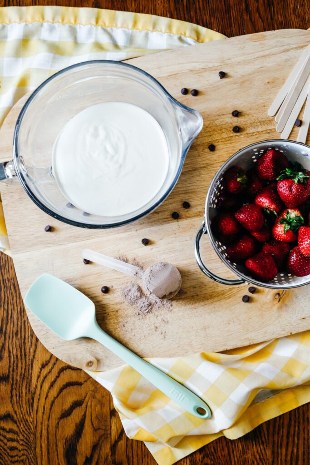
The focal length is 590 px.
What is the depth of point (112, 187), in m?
0.68
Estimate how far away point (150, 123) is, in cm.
70.3
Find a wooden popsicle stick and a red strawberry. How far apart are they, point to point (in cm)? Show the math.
Wooden popsicle stick: at (287, 97), depth ≈ 71.7 cm
Red strawberry: at (262, 266), depth ≈ 66.2 cm
Difference across the image ≈ 20.6 cm
Depth difference = 71.7 - 66.2 = 5.5 cm
Distance = sqrt(difference across the image^2 + depth difference^2) = sqrt(20.6^2 + 5.5^2) = 21.3 cm
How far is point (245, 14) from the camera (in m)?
0.81
